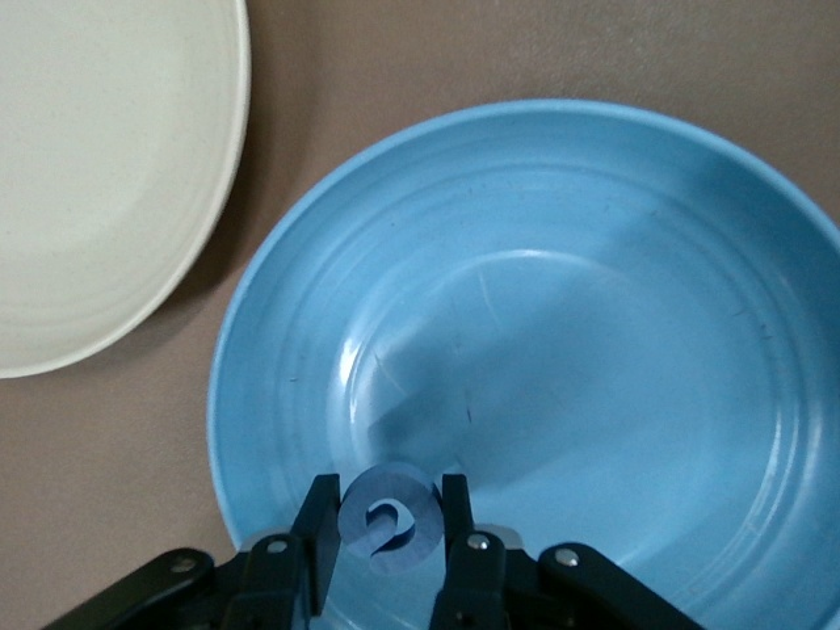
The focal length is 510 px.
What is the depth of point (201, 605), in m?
0.104
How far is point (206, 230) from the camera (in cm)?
14.6
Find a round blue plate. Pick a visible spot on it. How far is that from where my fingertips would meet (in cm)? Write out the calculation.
Where the fingertips would meet: pixel (389, 502), depth ≈ 16.4 cm
Round blue plate: pixel (567, 302), depth ≈ 15.9 cm
Forward = object depth - fingertip depth = 15.9 - 16.4 = -0.5 cm
Right of the fingertips ≈ 5.6 cm
Down from the fingertips ≈ -6.4 cm
Total distance = sqrt(forward^2 + right^2 + down^2) = sqrt((-0.5)^2 + 5.6^2 + (-6.4)^2) = 8.5 cm
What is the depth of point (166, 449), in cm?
19.3
